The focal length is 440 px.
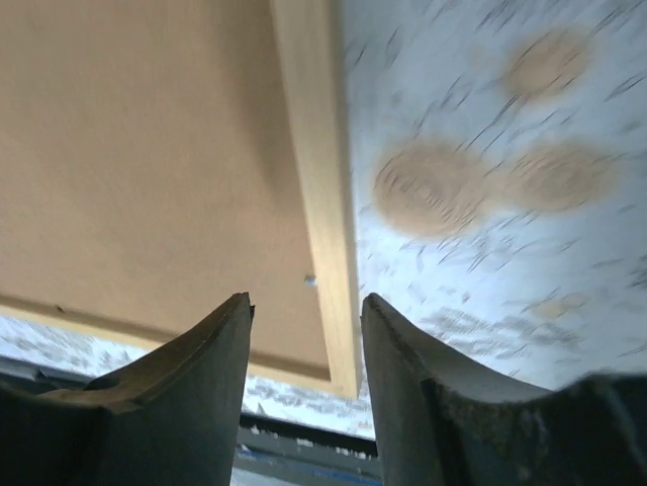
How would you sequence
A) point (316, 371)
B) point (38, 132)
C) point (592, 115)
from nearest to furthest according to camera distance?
point (592, 115) → point (38, 132) → point (316, 371)

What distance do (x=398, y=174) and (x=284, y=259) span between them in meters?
0.071

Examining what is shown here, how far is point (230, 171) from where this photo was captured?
0.178 metres

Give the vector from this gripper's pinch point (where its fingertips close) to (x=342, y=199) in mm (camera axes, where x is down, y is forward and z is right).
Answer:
(-37, 22, 13)

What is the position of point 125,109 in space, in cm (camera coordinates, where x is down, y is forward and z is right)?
(-5.3, 17.1, -7.9)

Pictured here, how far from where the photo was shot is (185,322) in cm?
27.7

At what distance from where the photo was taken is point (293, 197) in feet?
0.588

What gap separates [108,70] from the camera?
6.28 inches

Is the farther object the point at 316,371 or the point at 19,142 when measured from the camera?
the point at 316,371

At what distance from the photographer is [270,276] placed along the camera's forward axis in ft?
0.718

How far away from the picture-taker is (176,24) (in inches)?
5.62

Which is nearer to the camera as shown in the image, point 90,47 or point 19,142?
point 90,47

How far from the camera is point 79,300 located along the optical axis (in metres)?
0.302

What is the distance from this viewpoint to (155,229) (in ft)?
0.714

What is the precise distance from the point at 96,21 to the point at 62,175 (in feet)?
0.299

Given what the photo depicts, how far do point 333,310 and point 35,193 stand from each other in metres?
0.170

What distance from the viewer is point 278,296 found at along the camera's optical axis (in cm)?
22.8

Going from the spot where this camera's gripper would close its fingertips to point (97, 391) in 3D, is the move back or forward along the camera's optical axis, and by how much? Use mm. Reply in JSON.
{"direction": "back", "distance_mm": 82}

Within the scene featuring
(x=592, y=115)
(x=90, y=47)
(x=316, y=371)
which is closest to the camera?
(x=592, y=115)

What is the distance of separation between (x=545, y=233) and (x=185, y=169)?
14.5 cm

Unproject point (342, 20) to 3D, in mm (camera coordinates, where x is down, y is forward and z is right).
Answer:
(-67, 132, 6)

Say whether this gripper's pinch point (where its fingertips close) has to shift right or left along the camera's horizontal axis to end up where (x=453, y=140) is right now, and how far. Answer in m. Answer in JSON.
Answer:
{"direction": "right", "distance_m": 0.050}

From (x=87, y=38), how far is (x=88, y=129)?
4.2 cm

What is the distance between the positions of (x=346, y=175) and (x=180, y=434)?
0.117 meters

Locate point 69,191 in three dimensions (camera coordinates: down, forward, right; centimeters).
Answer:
(-2.6, 21.7, -12.9)

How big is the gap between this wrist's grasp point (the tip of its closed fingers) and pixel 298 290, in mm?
71
